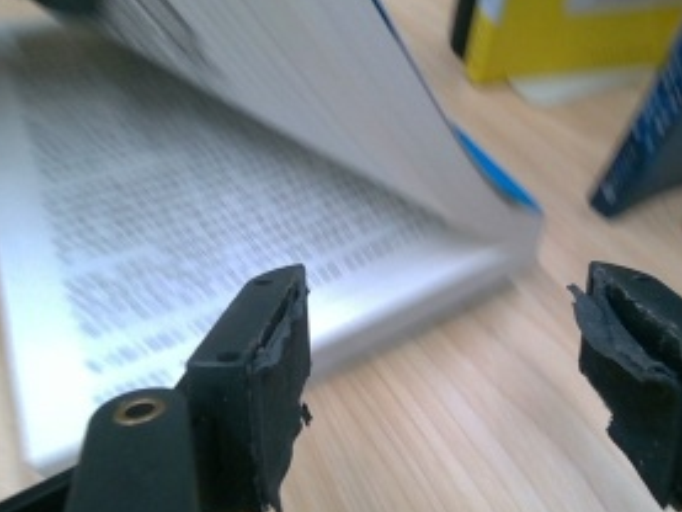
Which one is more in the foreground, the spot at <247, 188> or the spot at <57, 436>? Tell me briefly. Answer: The spot at <57, 436> is in front.
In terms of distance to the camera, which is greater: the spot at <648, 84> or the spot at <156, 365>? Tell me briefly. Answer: the spot at <648, 84>
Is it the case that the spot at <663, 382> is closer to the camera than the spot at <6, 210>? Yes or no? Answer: yes
